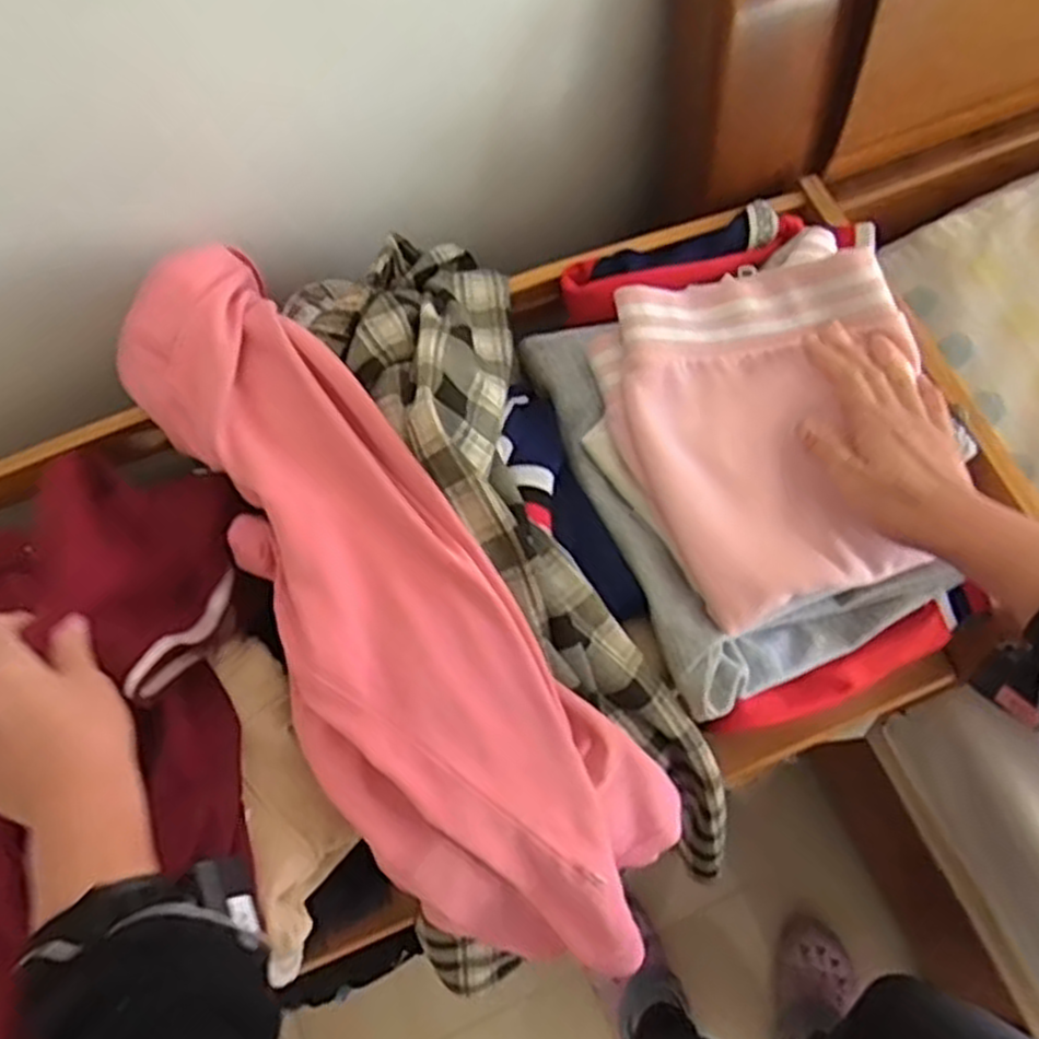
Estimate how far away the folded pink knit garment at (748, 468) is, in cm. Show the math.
Opposite edges: (756, 270), (756, 628)
True size ~ 21.5 cm
Size in pixels = 628 - 270 = 358 px
Focal length ~ 870 px
Distance from the camera = focal length * true size / size in pixels = 870 * 21.5 / 358 = 52.2 cm
